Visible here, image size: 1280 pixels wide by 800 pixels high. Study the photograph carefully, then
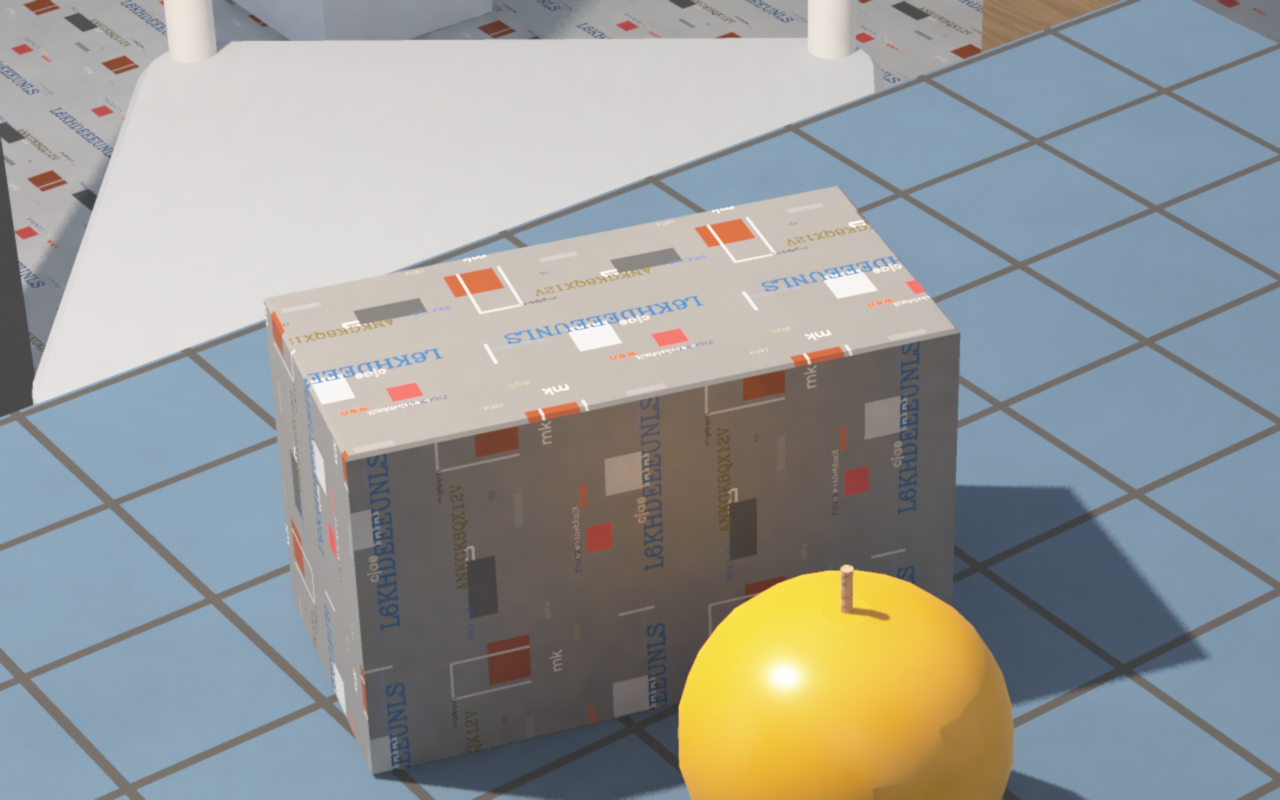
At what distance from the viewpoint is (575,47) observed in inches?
79.73

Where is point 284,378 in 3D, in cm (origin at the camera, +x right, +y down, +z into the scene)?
(-7.8, -0.5, 74.4)

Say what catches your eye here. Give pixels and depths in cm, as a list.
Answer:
- box (600, 461): 71.6 cm

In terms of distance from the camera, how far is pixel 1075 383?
0.86 metres

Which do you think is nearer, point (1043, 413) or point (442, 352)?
point (442, 352)

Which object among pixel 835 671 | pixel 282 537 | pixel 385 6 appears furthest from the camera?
pixel 385 6

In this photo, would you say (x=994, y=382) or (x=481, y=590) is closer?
(x=481, y=590)

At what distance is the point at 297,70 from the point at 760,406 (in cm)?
132.1

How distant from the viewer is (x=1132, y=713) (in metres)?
0.75

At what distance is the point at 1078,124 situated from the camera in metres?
0.98

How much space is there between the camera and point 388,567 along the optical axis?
2.334 feet

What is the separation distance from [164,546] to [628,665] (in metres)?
0.13

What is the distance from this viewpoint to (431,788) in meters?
0.73

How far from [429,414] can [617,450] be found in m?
0.04

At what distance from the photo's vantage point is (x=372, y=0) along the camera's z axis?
3013 mm

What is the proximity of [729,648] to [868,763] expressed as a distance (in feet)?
0.13

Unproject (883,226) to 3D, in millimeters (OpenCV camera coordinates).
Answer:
(67, -48, 935)

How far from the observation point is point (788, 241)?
76.3 cm
